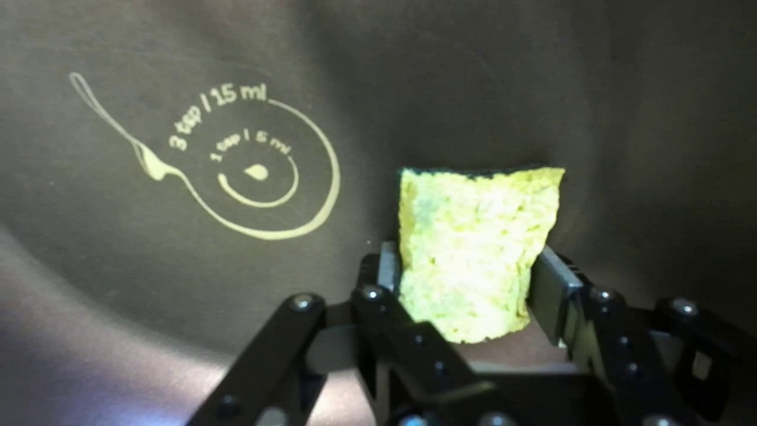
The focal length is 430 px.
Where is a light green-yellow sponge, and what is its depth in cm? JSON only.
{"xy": [476, 220], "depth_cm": 13.8}
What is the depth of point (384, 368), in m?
0.106
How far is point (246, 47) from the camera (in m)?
0.129
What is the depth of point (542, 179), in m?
0.137
